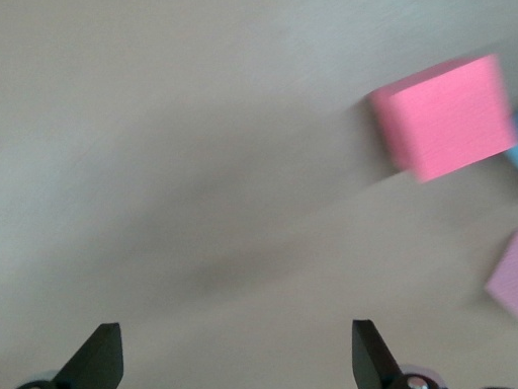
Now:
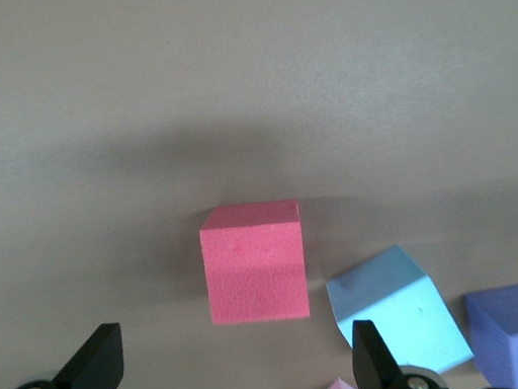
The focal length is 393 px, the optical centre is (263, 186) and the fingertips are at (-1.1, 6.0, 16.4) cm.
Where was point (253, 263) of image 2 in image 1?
[454, 108]
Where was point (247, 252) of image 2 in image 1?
[446, 99]
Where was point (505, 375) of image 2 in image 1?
out of view
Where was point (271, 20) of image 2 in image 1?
out of view
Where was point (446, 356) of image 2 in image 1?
out of view
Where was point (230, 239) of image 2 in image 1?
[427, 92]
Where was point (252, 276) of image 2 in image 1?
[455, 120]
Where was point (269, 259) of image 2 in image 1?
[468, 100]
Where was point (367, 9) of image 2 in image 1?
out of view
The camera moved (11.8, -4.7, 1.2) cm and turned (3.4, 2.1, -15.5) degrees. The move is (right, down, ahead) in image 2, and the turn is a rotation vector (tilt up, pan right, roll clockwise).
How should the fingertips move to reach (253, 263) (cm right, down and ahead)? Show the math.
In image 1: (454, 108)
Lens distortion: small
With the camera's turn undone = (454, 108) rotated by (-3.4, -2.1, 15.5) degrees = (446, 183)
Shift in x = 446 − 253 = 193 px
Pixels from centre = 446 − 263 = 183 px
Depth = (focal length × move right − pixels from centre × move ahead) ÷ shift = (393 × 11.8 − 183 × 1.2) ÷ 193 = (4637.4 − 219.6) ÷ 193 = 4417.8 ÷ 193 = 22.9 cm
Right of the camera = (x − centre x) × depth ÷ focal length = (253 − 263) × 22.9 ÷ 393 = -0.6 cm
Down from the camera = (y − centre y) × depth ÷ focal length = (263 − 186) × 22.9 ÷ 393 = 4.5 cm
From the fingertips = (right, down, depth) − fingertips = (-0.6, 4.5, 22.9) − (-1.1, 6.0, 16.4) = (0.5, -1.5, 6.5) cm
If I closed now, would that point be between the fingertips? no
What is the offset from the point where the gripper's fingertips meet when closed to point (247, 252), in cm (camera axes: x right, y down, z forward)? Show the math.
In image 1: (446, 99)
Lens distortion: small
With the camera's turn undone = (446, 99) rotated by (-3.4, -2.1, 15.5) degrees = (441, 173)
Shift in x = 441 − 247 = 194 px
Pixels from centre = 441 − 263 = 178 px
Depth = (focal length × move right − pixels from centre × move ahead) ÷ shift = (393 × 11.8 − 178 × 1.2) ÷ 194 = (4637.4 − 213.6) ÷ 194 = 4423.8 ÷ 194 = 22.8 cm
Right of the camera = (x − centre x) × depth ÷ focal length = (247 − 263) × 22.8 ÷ 393 = -0.9 cm
Down from the camera = (y − centre y) × depth ÷ focal length = (252 − 186) × 22.8 ÷ 393 = 3.8 cm
From the fingertips = (right, down, depth) − fingertips = (-0.9, 3.8, 22.8) − (-1.1, 6.0, 16.4) = (0.2, -2.2, 6.4) cm
If I closed now, would that point be between the fingertips? no
